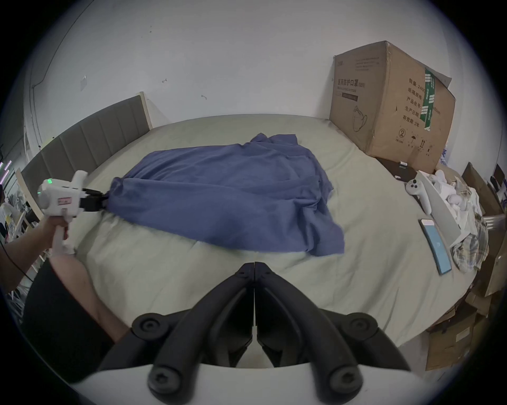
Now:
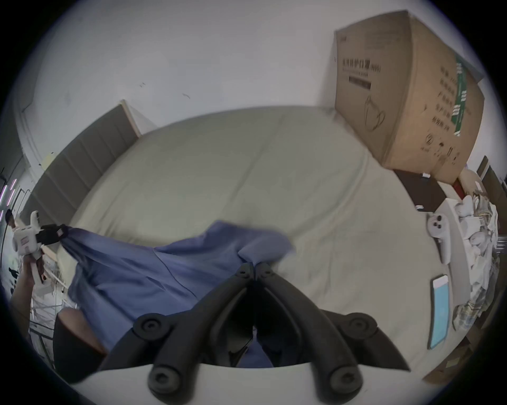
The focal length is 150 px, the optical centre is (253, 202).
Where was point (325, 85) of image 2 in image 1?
[322, 99]
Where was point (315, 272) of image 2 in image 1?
[326, 198]
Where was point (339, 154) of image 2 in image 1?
[332, 144]
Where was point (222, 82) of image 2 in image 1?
[237, 89]
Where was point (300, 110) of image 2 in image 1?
[301, 118]
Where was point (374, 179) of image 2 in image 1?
[359, 159]
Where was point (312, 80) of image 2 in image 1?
[311, 95]
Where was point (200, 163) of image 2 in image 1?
[224, 141]
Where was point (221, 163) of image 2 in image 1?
[243, 142]
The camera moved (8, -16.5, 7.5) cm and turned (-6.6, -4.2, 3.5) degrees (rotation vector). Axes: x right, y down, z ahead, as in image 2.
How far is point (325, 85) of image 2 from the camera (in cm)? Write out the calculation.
Match in image 1: (322, 99)
Lens distortion: too large to triangulate
Depth by eye ≈ 62.0 cm
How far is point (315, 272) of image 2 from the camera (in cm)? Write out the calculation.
Match in image 1: (326, 198)
Lens distortion: too large to triangulate
Depth by eye ≈ 21.1 cm
